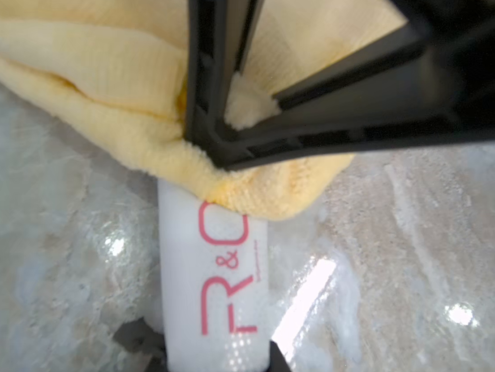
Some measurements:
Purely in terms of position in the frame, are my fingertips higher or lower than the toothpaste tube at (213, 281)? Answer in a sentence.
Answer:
The fingertips are lower in the frame.
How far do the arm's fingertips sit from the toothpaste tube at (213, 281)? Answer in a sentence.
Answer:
It's 3.1 cm.
